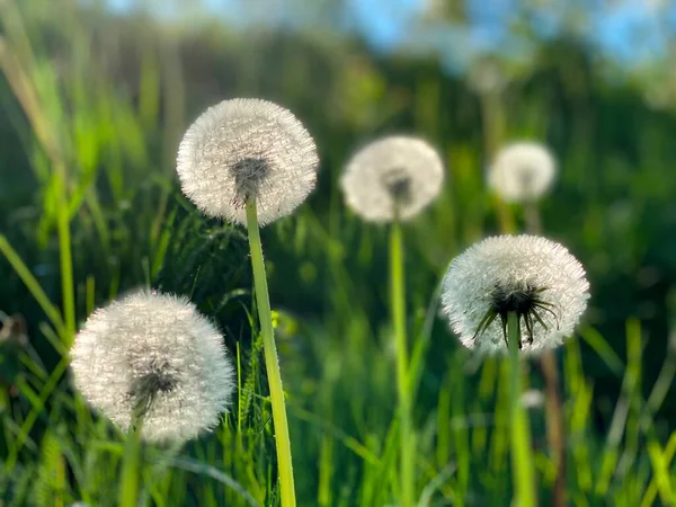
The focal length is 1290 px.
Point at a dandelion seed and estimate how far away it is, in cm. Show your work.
Location: (154, 366)
Edges: (83, 328), (227, 406)
Apparent span = √((227 - 83)² + (406 - 328)²) = 164 px
True span ≈ 4.6 cm
Distance from the camera = focal length × true span / apparent span = 1290 × 4.6 / 164 = 36.2 cm
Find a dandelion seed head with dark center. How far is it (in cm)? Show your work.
Location: (516, 292)
Edges: (442, 298), (588, 287)
Apparent span = √((588 - 442)² + (298 - 287)²) = 146 px
True span ≈ 4.2 cm
Distance from the camera = focal length × true span / apparent span = 1290 × 4.2 / 146 = 37.1 cm
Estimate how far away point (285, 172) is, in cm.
38.0
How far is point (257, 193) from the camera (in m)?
0.375
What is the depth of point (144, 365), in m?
0.355
